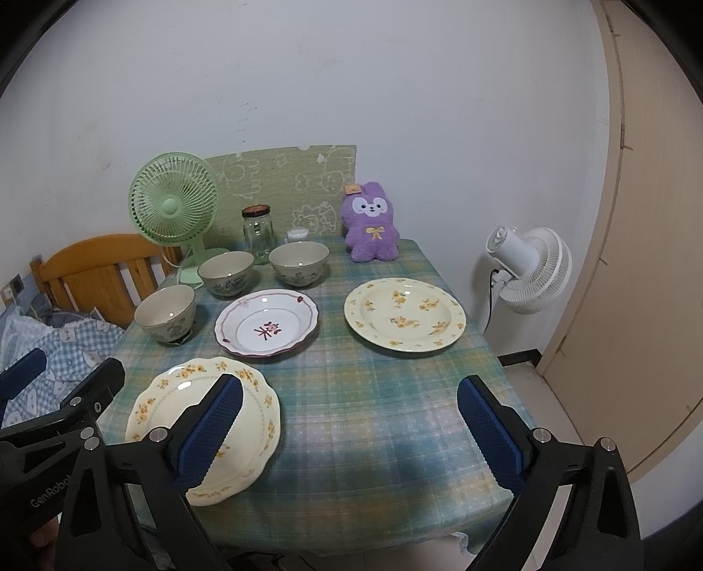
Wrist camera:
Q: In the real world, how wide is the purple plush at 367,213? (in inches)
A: About 4.6 inches
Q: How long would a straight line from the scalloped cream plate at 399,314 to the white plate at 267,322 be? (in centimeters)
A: About 23.5 centimeters
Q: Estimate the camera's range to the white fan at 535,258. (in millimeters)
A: About 652 millimeters
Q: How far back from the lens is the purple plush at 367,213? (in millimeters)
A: About 645 millimeters
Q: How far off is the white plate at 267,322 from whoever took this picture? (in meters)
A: About 0.463 meters
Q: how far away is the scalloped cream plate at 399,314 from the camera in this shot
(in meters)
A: About 0.482 meters
